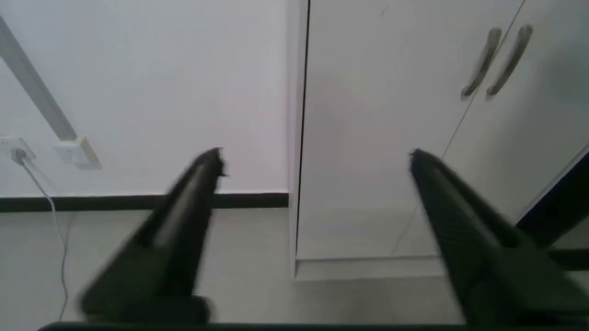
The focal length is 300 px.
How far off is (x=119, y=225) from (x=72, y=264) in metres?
0.133

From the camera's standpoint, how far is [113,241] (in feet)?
2.575

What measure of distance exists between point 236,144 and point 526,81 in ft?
1.795

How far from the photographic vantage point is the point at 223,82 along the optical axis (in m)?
0.602

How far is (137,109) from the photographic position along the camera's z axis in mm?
633

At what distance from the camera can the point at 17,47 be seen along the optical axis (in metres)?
0.536

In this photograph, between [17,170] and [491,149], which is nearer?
[491,149]

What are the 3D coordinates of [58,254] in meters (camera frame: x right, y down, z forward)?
(-0.588, 0.214, 0.760)

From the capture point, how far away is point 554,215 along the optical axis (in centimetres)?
57.9

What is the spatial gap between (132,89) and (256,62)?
25.7cm

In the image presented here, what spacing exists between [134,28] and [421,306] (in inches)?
33.47

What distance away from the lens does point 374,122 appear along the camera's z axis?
393mm

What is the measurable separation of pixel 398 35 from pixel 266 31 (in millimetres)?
295

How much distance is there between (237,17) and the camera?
20.57 inches

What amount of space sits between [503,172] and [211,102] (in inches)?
21.79

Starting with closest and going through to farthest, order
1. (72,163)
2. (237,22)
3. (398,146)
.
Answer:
(398,146)
(237,22)
(72,163)

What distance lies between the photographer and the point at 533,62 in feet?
1.159

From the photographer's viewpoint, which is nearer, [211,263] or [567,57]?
[567,57]

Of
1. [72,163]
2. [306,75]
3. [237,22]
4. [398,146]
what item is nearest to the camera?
[306,75]

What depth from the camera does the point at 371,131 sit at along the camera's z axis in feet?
1.322

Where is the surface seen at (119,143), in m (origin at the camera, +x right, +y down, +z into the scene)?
(-0.394, -0.059, 0.690)

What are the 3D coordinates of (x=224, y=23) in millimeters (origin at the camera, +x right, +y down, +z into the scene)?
(-118, -258, 529)

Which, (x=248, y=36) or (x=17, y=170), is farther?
(x=17, y=170)
